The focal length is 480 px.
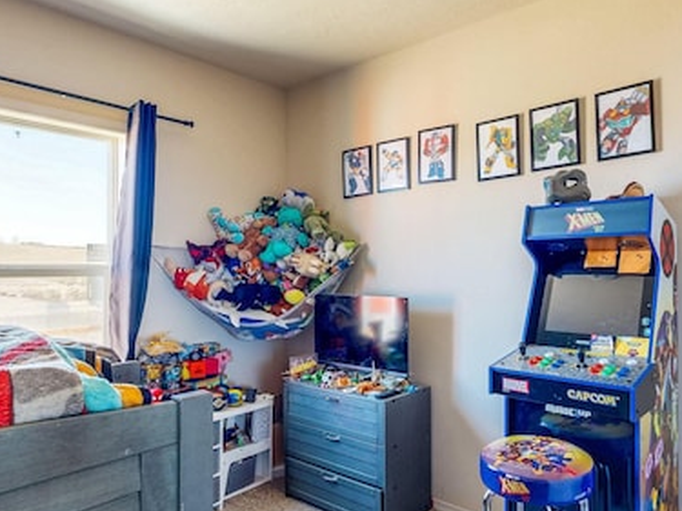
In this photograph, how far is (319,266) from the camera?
306 centimetres

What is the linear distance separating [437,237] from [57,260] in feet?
6.73

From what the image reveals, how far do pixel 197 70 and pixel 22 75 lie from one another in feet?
3.08

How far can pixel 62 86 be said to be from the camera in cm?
280

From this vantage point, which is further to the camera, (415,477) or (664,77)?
(415,477)

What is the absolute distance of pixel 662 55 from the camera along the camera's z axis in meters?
1.86

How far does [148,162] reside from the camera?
293 cm

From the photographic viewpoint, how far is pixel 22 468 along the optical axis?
1038 millimetres

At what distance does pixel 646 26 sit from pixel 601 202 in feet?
3.21

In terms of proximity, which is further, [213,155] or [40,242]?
[213,155]

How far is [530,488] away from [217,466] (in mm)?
2133

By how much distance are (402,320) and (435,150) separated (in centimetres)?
98

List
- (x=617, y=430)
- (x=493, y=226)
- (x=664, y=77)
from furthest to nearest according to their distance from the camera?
1. (x=493, y=226)
2. (x=664, y=77)
3. (x=617, y=430)

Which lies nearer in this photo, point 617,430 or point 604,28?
point 617,430

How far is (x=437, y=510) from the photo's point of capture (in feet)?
8.60

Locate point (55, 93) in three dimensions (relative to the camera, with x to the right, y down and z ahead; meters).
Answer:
(-1.41, -0.82, 2.74)

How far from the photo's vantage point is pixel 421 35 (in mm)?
2725

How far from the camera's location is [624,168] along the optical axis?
196 centimetres

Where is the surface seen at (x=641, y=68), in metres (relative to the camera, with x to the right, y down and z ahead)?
(1.30, -0.81, 1.92)

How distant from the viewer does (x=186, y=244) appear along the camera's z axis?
319 cm

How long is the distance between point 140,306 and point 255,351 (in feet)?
2.80

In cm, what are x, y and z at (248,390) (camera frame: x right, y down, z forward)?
(-54, 83, 311)

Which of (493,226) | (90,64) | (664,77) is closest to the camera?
(664,77)
